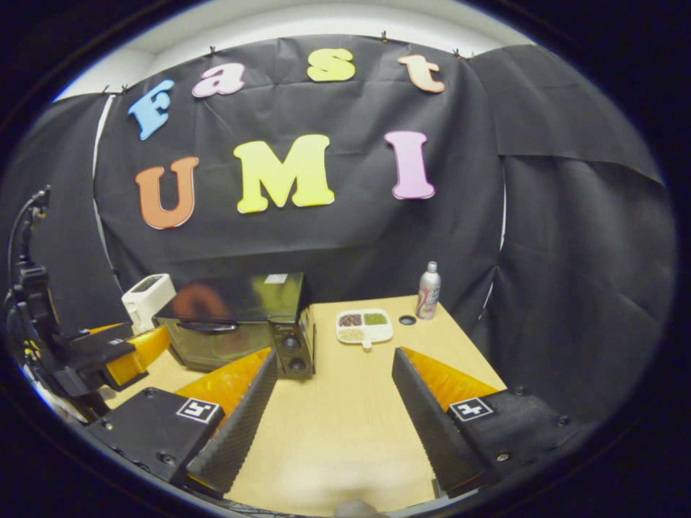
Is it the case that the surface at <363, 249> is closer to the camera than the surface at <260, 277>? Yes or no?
No
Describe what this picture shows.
A fisheye view over a light wooden table with a black oven, a divided dish of small foods and a spray can, with gripper fingers in front and colourful letters on a black curtain behind.
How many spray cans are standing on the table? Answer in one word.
One
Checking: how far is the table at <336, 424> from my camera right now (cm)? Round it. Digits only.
33
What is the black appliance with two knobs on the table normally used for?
Heating or baking food
